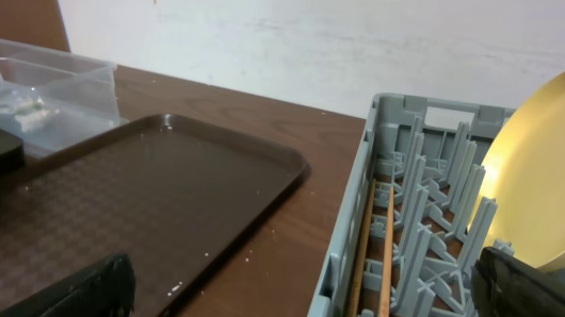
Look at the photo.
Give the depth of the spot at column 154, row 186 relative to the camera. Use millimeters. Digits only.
423
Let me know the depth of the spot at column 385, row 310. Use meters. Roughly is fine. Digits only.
0.26
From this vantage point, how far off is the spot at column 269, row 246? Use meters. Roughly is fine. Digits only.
0.34
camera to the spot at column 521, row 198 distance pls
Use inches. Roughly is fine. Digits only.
12
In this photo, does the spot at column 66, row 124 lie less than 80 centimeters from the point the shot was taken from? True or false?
true
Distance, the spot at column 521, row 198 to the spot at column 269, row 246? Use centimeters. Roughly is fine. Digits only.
23
